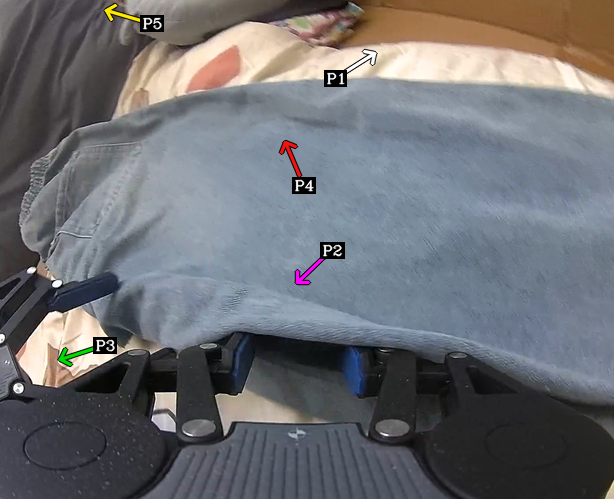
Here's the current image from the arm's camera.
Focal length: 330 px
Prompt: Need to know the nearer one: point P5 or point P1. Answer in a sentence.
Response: Point P1 is closer.

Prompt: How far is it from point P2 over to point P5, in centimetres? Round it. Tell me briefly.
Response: Looks like 54 centimeters.

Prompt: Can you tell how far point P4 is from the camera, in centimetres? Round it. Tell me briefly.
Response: 27 centimeters or so.

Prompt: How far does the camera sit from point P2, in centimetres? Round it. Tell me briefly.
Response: Around 21 centimeters.

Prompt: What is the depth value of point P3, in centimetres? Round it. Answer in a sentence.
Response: It's roughly 28 centimeters from the lens.

